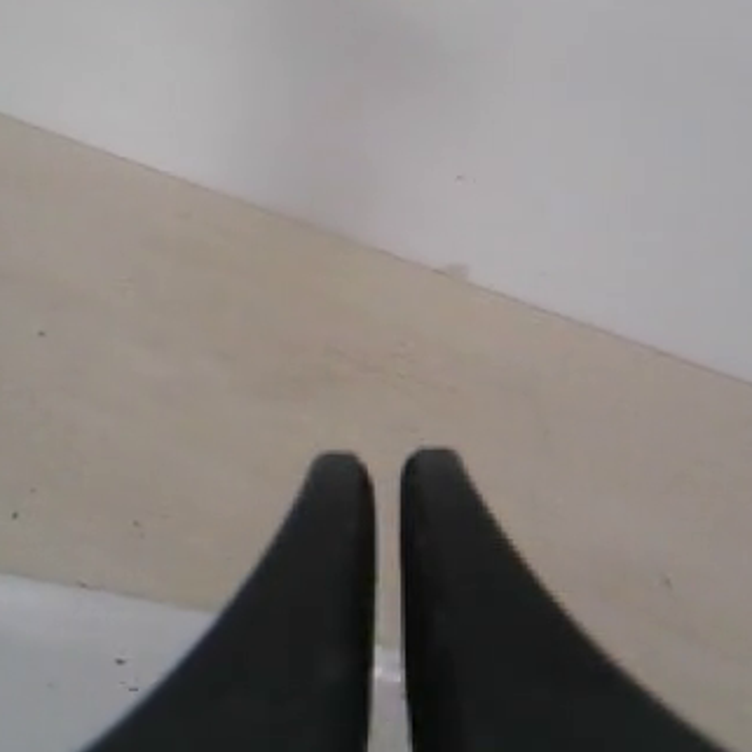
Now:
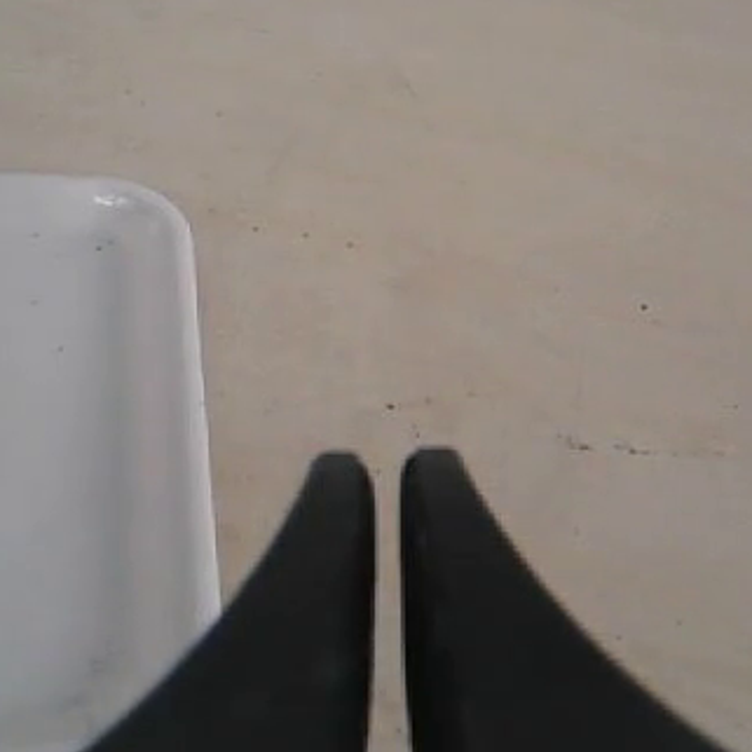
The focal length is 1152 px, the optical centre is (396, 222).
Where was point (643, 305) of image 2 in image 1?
out of view
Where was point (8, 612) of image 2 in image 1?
out of view
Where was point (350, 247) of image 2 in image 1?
out of view
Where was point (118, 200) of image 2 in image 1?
hidden
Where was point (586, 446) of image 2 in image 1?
out of view
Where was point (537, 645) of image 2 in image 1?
on the gripper
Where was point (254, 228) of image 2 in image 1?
hidden
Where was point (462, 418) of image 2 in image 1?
out of view
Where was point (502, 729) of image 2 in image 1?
on the gripper
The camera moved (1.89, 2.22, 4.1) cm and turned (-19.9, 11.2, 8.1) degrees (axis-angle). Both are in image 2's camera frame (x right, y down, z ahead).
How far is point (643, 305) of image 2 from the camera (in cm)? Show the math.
In image 1: out of view, so can't triangulate
Estimated depth ≈ 40.1 cm
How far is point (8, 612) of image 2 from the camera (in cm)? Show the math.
In image 1: out of view, so can't triangulate
Estimated depth ≈ 27.3 cm
